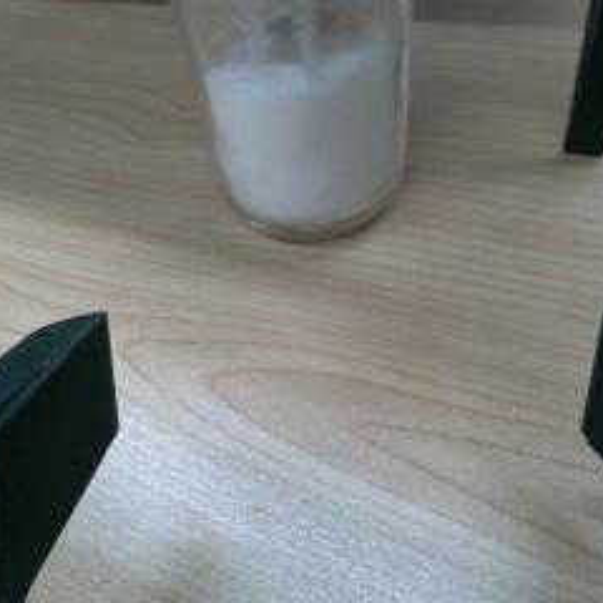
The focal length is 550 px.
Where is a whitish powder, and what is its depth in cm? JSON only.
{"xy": [307, 119], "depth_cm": 19.4}
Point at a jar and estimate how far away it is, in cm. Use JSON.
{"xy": [300, 59], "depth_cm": 18.0}
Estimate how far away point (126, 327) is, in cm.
20.5
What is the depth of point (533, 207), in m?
0.231
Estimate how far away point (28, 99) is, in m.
0.348
